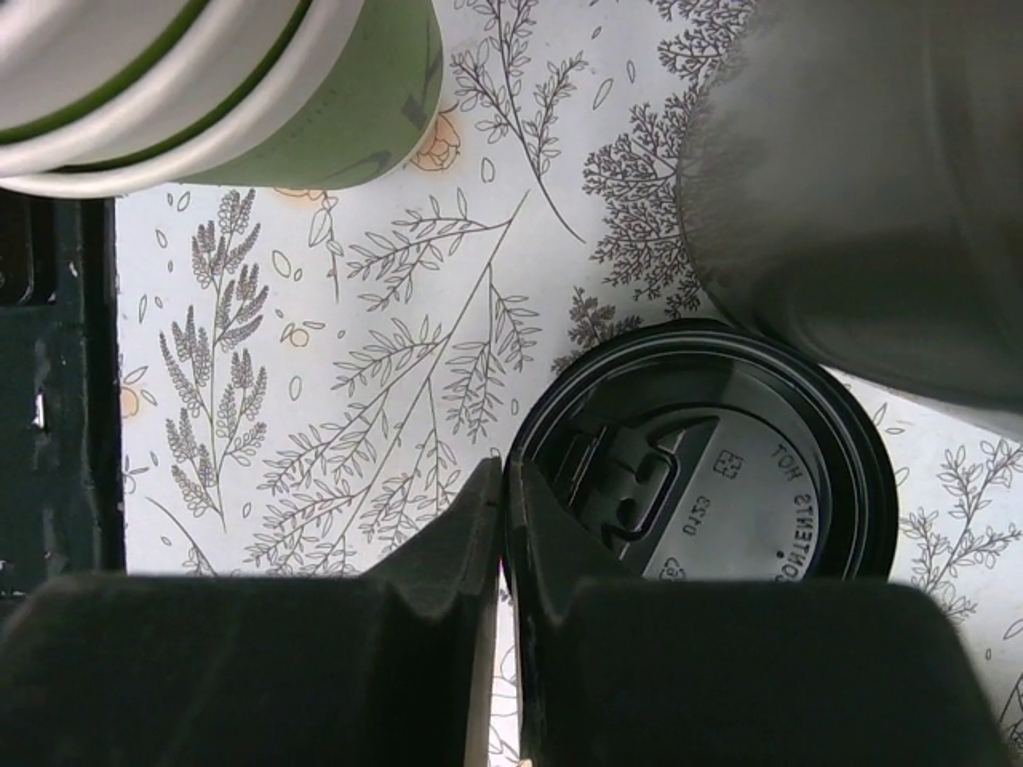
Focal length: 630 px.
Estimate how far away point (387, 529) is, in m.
0.210
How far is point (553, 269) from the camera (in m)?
0.188
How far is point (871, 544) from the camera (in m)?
0.149
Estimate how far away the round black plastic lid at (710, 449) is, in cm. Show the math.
True size ≈ 8.9 cm
Edge pixels: (513, 447), (884, 452)
Size in the image = √((884 − 513)² + (452 − 447)²) = 371 px
Depth = focal length × true size / size in the image = 630 × 8.9 / 371 = 15.1 cm
